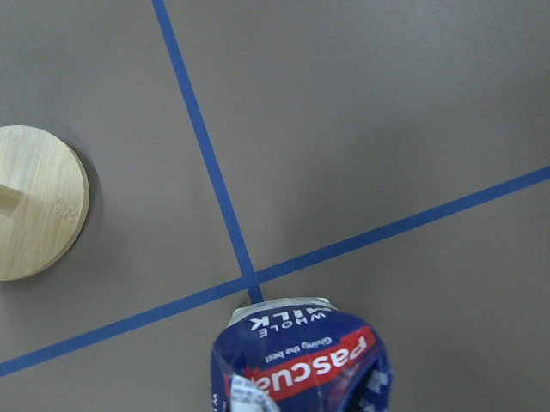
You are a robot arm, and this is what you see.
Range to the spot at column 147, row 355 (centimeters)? 31.2 centimeters
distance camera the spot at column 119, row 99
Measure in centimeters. 34.9 centimeters
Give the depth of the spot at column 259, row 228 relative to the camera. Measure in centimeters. 32.5 centimeters
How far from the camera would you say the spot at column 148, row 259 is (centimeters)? 32.4 centimeters
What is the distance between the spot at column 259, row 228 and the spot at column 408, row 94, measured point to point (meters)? 0.171 meters
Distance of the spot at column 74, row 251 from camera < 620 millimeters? Yes
